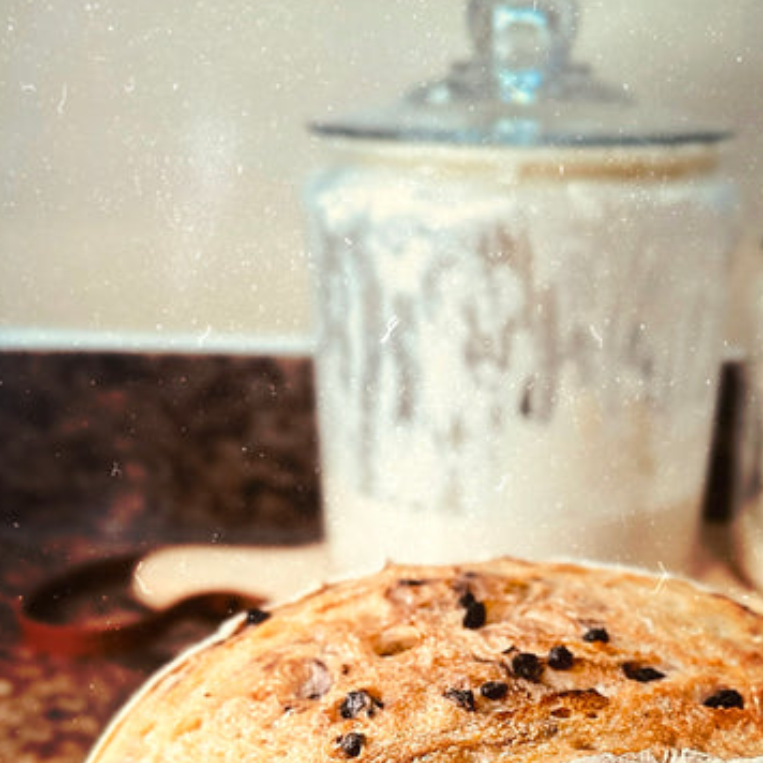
The depth at the glass lid knob seen at column 521, row 37 is 25.6 inches.
The depth of the glass canister lid seen at column 521, row 88 is 27.1 inches.
The distance between the camera and the spot at column 200, row 9 comes out to 23.8 inches.
The segment joining the glass lid knob seen at column 521, row 37 and the spot at column 200, row 9 has a length of 4.8 inches.
The estimated distance from the spot at column 474, row 189 to the glass canister lid seen at column 521, row 88 is 2.2 inches.
The depth of the spot at column 494, row 513 is 30.4 inches.
The spot at column 575, row 682 appears at a camera distance of 26.1 inches.
From the spot at column 575, row 682 to the spot at column 494, row 513 it is 5.3 inches.
